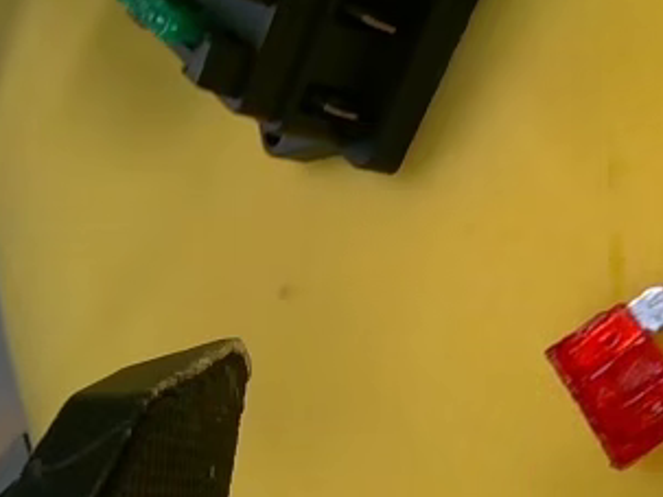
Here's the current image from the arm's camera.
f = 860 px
How far does the camera sit from the red fuse @ <633, 382>? A rough figure will do. 0.10 meters
ok so the point at <296, 158> and the point at <526, 456>, which one is further away from the camera in this shot The point at <296, 158>
Is the distance from the camera to the point at <219, 419> smaller than the distance from the camera to the point at <473, 333>? Yes
Work out how far the point at <541, 403> is from the camera's viewpoint. A rough figure will do. 0.12 meters
Between the point at <412, 58> and the point at <40, 491>, which is at greater depth? The point at <412, 58>
